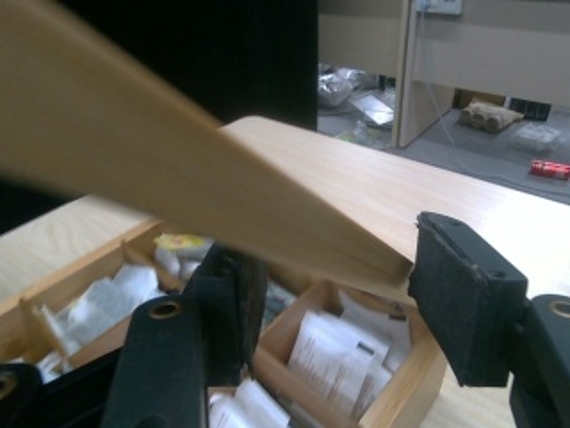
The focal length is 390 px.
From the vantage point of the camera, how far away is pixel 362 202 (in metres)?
0.428

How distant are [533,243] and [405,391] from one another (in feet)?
0.832

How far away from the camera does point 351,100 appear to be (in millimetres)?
2265

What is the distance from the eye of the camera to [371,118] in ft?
6.620

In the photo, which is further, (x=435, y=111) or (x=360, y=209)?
(x=435, y=111)

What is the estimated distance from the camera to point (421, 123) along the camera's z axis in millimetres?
1834

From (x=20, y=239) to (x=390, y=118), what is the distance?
1.842m

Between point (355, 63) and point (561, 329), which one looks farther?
point (355, 63)

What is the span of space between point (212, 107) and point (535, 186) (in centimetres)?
125.6

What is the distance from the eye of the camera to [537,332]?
0.061 meters

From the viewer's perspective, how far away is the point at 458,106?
2.090 m

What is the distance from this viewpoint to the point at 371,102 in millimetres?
2177

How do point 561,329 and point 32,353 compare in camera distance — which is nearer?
point 561,329

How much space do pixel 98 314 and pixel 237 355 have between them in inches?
8.31

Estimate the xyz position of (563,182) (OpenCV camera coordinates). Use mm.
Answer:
(1106, -124, 1469)

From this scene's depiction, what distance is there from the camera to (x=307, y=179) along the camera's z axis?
47.6 cm

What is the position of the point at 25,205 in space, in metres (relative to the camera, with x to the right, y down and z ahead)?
(-0.445, -0.014, 0.687)
